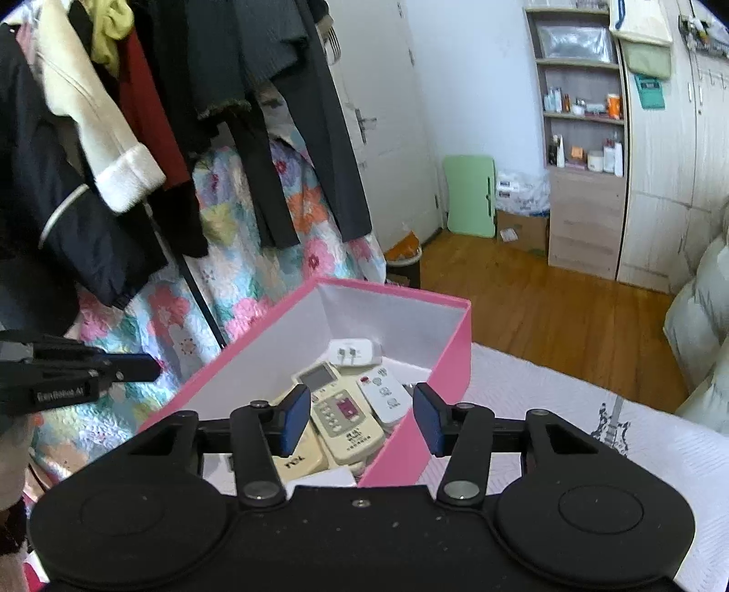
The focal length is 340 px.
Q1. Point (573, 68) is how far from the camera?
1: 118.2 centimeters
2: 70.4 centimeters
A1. 1: 118.2 centimeters

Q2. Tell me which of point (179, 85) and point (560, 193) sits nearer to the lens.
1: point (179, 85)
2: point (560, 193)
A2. 1: point (179, 85)

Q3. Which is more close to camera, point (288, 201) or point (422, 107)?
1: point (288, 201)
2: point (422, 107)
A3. 1: point (288, 201)

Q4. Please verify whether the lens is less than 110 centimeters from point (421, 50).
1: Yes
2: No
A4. 2: No

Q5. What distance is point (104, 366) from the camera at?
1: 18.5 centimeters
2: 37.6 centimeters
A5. 1: 18.5 centimeters

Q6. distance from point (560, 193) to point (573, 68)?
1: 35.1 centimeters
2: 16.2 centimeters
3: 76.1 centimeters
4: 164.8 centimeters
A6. 3: 76.1 centimeters

